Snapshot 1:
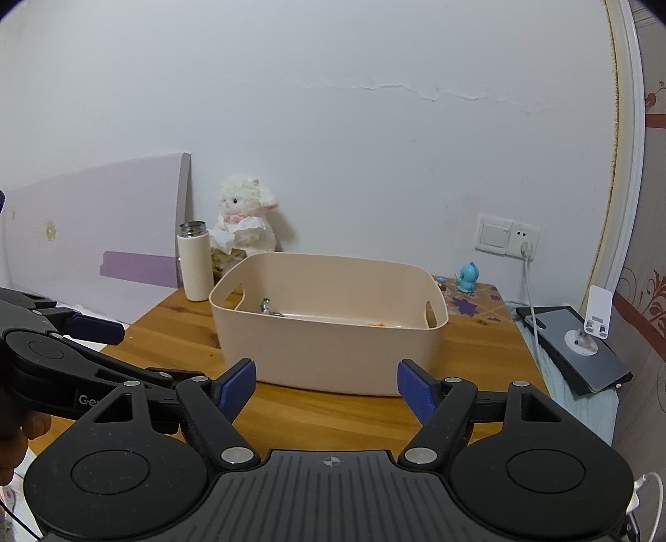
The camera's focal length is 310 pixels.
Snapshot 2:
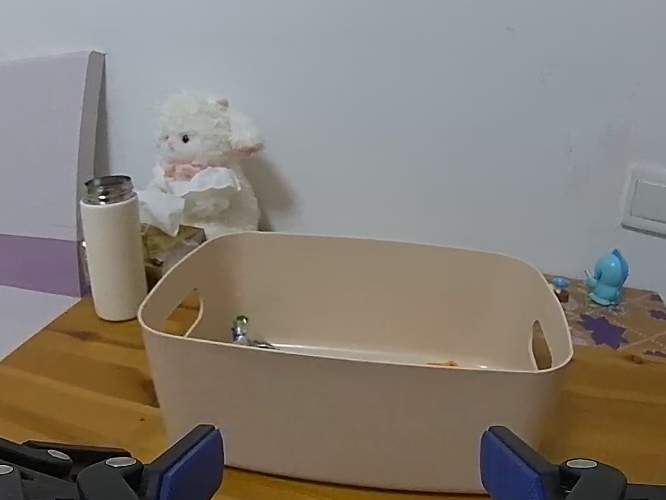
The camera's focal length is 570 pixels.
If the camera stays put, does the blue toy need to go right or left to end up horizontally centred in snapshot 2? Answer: left
